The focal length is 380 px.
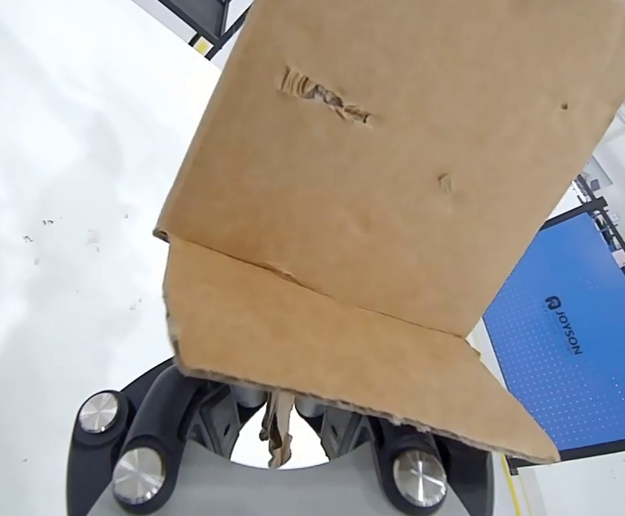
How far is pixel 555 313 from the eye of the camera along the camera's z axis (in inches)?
98.64

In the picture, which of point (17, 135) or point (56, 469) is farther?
point (17, 135)

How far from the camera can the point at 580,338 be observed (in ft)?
7.79

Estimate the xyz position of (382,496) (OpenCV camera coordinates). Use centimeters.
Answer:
(1.1, 4.0, 6.7)

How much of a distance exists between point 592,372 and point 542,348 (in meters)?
0.29

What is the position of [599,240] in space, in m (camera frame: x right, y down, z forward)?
(1.810, -0.088, 2.456)

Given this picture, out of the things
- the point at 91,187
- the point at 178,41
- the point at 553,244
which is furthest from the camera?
the point at 553,244

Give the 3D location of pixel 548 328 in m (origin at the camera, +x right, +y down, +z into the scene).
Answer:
(1.475, 0.474, 2.509)

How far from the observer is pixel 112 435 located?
75 millimetres

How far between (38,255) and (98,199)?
71 mm

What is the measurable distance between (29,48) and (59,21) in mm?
61

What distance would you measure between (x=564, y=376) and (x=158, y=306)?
106.91 inches

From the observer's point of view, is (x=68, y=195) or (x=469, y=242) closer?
(x=469, y=242)

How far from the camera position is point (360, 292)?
3.65 inches

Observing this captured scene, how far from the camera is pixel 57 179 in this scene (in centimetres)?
30.1

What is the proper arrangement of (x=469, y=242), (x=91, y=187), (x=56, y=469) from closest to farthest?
(x=469, y=242), (x=56, y=469), (x=91, y=187)

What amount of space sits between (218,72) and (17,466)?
505mm

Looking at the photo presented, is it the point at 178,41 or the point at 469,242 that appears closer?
the point at 469,242

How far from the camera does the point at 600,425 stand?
2209 millimetres

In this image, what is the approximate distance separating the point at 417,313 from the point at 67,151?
13.38 inches

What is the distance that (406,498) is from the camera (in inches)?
2.55

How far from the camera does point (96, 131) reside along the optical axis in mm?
346

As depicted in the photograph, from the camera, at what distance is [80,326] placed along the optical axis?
0.28 meters
